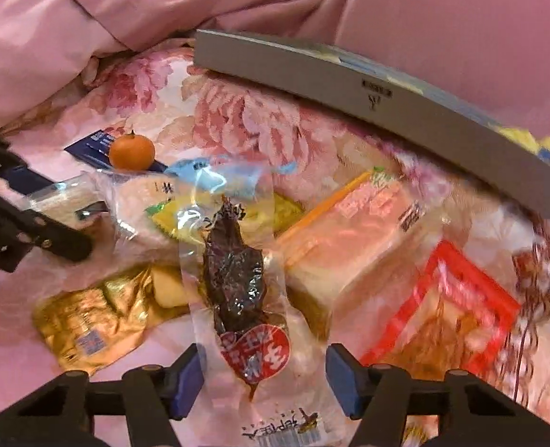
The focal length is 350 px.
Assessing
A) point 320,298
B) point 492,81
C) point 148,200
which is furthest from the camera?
point 492,81

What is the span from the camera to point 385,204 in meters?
0.19

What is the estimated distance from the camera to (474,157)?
0.698ft

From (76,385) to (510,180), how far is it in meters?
0.26

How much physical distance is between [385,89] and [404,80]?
25.5 centimetres

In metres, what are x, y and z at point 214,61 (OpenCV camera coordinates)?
(-0.054, -0.151, 0.298)

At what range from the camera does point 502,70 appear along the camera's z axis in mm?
386

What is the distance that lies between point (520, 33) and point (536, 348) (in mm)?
421

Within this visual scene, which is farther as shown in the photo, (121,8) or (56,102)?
(56,102)

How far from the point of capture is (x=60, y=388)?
69mm

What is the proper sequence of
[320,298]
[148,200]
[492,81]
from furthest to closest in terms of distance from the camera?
[492,81] → [148,200] → [320,298]

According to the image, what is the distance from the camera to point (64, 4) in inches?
11.10

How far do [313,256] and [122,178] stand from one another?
130mm

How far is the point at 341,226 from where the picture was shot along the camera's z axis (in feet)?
0.60

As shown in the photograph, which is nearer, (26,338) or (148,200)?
(26,338)

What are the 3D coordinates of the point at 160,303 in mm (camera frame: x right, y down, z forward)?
(-61, 42, 177)

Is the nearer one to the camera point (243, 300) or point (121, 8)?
point (243, 300)

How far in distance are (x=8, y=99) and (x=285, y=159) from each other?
0.29m

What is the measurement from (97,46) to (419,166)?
1.127ft

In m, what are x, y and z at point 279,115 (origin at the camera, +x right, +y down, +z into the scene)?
(0.004, -0.090, 0.286)

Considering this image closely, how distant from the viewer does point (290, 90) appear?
273 mm

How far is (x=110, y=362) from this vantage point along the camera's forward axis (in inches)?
5.75

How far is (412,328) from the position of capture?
0.610ft
